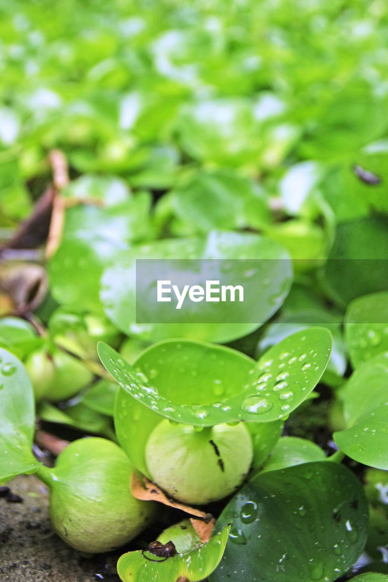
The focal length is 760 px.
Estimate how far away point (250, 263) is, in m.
0.246
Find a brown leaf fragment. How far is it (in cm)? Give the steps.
Position in the image: (161, 496)
Edges: (130, 481), (211, 521)
Apparent size = sqrt((211 - 130)**2 + (521 - 481)**2) = 90 px
Real size ~ 2.3 cm
Depth = focal length * real size / apparent size = 760 * 2.3 / 90 = 19.4 cm
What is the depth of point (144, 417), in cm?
19.9
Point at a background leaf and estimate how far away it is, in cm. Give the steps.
Position in the image: (198, 249)
Edges: (102, 300), (290, 270)
Apparent size = sqrt((290 - 102)**2 + (300 - 270)**2) = 190 px
Real size ~ 6.2 cm
Depth = focal length * real size / apparent size = 760 * 6.2 / 190 = 24.8 cm
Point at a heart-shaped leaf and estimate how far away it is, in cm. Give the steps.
Position in the image: (222, 378)
Edges: (118, 383), (323, 371)
Apparent size = sqrt((323 - 118)**2 + (383 - 371)**2) = 205 px
Real size ~ 5.3 cm
Depth = focal length * real size / apparent size = 760 * 5.3 / 205 = 19.6 cm
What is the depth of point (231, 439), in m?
0.193
